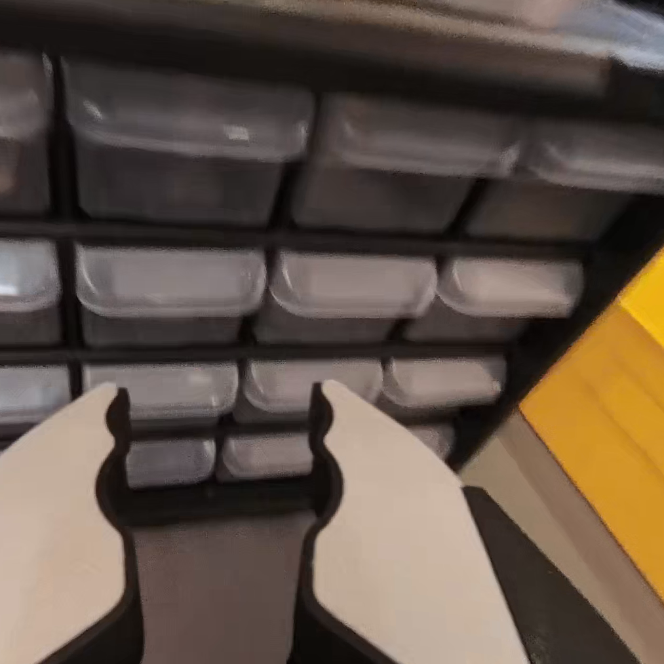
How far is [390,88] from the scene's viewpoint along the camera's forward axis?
13.3 cm

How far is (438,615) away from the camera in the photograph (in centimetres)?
6.8

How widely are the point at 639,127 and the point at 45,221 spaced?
15.4 cm

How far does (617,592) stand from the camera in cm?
30.2

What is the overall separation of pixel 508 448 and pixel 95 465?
12.69 inches

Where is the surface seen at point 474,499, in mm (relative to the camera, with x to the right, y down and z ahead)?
(23, 29, 92)

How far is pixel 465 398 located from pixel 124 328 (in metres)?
0.143

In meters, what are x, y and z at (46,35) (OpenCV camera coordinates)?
(-0.054, -0.054, 0.100)

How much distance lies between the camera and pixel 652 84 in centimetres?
15.7

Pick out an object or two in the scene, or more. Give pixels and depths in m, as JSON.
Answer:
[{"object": "cabinet", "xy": [175, 233], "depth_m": 0.149}]

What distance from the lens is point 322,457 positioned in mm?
99

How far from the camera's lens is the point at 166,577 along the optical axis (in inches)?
8.67

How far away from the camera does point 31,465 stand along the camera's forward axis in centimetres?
8.4

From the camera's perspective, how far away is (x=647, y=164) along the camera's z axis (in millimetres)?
181
